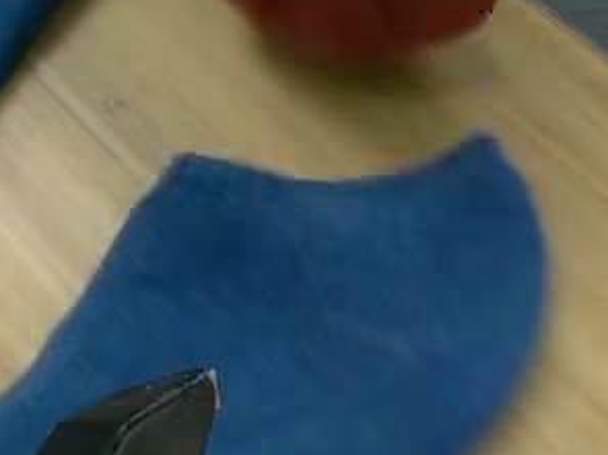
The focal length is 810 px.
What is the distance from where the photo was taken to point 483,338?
188 mm

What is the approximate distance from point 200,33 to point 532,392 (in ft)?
0.47

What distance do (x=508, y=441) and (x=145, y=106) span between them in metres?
0.14

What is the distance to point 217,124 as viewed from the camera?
23.3cm

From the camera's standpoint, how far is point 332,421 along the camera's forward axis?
0.18m

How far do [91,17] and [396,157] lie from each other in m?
0.11

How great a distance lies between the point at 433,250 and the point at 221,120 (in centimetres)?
7.3

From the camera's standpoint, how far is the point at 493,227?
20.1cm

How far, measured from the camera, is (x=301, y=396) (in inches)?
7.26

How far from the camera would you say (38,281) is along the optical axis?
0.22 metres

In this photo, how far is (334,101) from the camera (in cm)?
22.9

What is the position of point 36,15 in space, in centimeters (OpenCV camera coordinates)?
(-7.6, -6.1, 25.3)

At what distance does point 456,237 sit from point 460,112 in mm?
41

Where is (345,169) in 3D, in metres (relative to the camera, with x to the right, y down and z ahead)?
(0.011, -0.015, 0.218)

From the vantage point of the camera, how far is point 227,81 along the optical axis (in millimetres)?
240

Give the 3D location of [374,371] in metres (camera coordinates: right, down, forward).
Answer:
(0.016, 0.034, 0.187)

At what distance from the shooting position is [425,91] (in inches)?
8.93

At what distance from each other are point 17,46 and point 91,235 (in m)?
0.07
